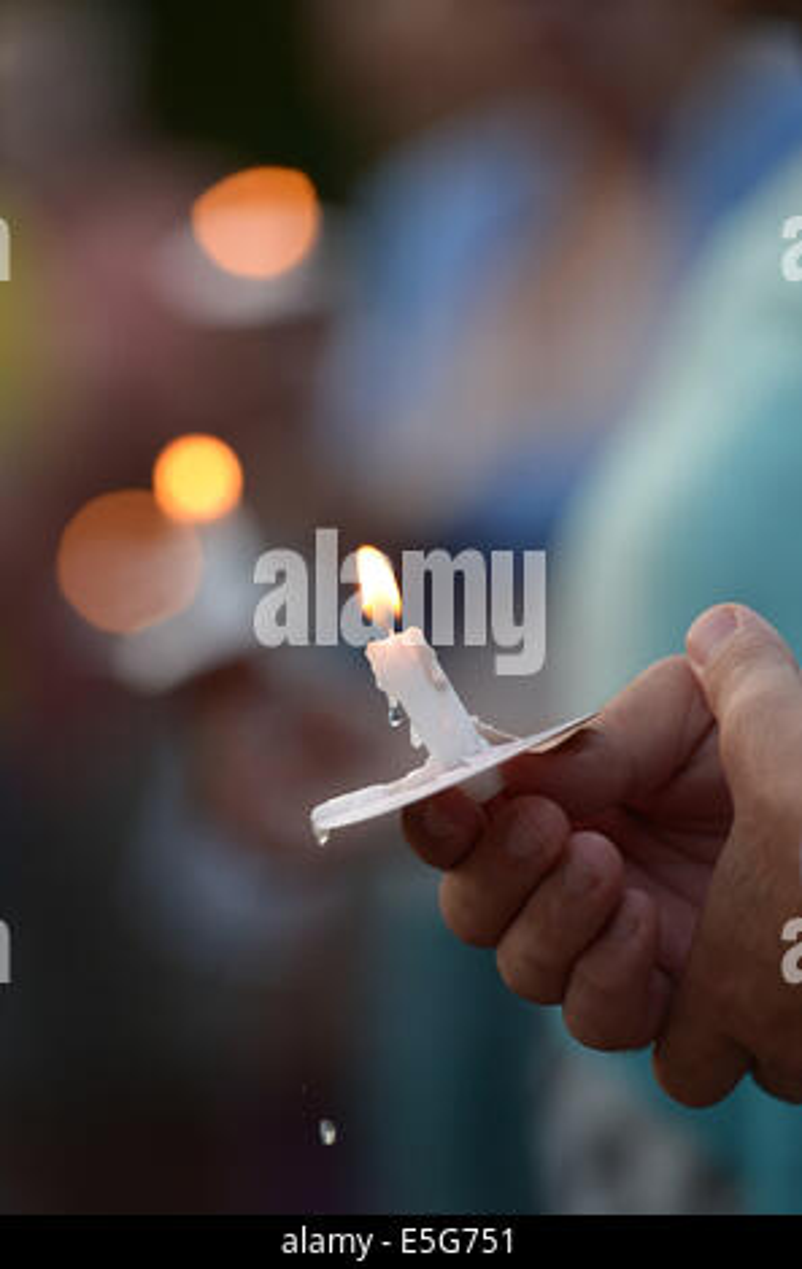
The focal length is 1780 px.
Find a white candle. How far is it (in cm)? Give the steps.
Position in the image: (414, 670)
Endpoints: (357, 557), (457, 762)
Size in the image = sqrt((457 - 357)^2 + (762 - 557)^2) = 228 px
True size: about 4.9 cm
Depth = focal length * true size / size in the image = 1780 * 4.9 / 228 = 38.3 cm
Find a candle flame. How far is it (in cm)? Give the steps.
Position in the image: (379, 587)
Endpoints: (365, 546), (390, 630)
Size in the image = sqrt((390 - 365)^2 + (630 - 546)^2) = 88 px
True size: about 2.1 cm
Depth = focal length * true size / size in the image = 1780 * 2.1 / 88 = 42.5 cm
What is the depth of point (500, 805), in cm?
44.0
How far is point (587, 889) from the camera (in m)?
0.442
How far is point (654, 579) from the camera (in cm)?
62.0
